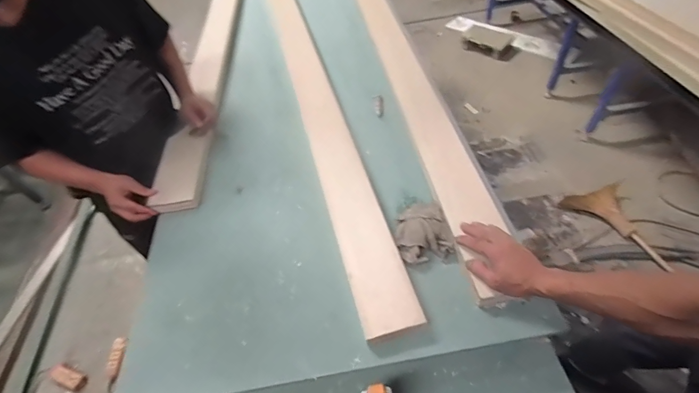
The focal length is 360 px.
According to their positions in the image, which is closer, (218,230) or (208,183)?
(218,230)

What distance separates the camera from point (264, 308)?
0.712m

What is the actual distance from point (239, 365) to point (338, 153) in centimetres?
51.2

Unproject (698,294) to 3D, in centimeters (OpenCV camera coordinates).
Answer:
(38.2, 10.7, 40.0)

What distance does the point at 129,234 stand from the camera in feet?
3.707

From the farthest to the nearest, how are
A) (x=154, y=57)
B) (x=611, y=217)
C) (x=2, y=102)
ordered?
(x=611, y=217) → (x=154, y=57) → (x=2, y=102)

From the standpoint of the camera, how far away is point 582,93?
233.9cm

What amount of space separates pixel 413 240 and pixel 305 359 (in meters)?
0.305

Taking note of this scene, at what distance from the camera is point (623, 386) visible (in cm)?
124.9

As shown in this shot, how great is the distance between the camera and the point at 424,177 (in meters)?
0.882

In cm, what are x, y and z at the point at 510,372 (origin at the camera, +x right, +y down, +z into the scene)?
(29.4, 32.2, 66.7)

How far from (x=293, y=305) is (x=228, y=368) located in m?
0.155

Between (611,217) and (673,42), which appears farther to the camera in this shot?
(611,217)

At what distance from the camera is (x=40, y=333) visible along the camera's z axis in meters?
1.622

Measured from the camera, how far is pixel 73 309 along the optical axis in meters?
1.560

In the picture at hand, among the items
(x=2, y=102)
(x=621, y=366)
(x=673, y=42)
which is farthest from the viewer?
(x=673, y=42)

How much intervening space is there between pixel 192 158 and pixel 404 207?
1.844 ft

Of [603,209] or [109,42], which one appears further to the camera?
[603,209]

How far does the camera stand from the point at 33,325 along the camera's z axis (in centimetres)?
167.6

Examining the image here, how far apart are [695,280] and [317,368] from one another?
0.538 metres

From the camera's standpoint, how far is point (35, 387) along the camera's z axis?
1.496m

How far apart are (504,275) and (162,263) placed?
695 millimetres

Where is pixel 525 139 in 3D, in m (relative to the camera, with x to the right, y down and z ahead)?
(1.044, -0.341, 2.165)
